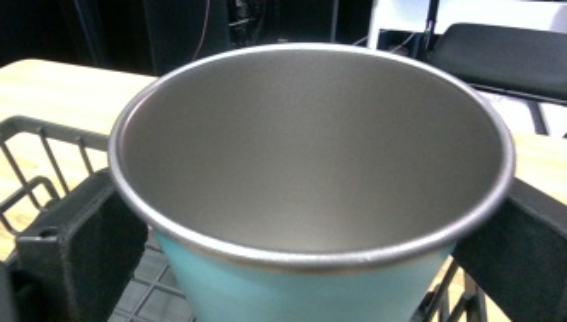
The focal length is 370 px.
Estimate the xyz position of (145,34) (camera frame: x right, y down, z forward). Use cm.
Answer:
(-49.6, -45.2, 129.8)

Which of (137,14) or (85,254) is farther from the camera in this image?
(137,14)

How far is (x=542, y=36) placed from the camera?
1038 mm

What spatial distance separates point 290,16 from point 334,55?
6.022 ft

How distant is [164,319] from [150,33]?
128.4 cm

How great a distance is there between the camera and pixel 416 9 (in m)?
1.61

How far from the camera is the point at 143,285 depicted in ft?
0.62

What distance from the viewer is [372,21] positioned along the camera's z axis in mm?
1632

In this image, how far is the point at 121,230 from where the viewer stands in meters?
0.08

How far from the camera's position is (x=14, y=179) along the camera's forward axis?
1.001 feet

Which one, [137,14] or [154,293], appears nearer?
[154,293]

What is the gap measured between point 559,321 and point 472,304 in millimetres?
53

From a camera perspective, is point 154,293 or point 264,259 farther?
point 154,293

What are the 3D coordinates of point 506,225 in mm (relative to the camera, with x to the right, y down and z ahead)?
(44, 13, 77)

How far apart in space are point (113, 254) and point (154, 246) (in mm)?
134

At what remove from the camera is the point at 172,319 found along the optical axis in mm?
176

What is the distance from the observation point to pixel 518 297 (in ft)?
0.24

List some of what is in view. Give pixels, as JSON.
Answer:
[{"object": "teal metal cup", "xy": [310, 217]}]
